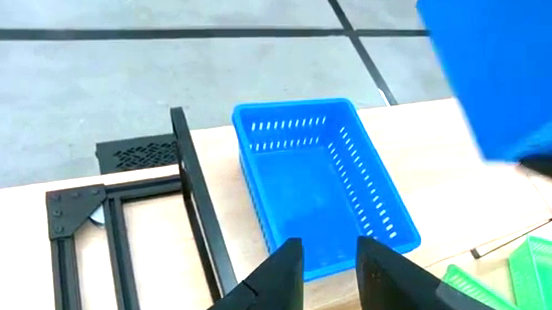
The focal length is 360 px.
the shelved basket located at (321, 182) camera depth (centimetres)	34
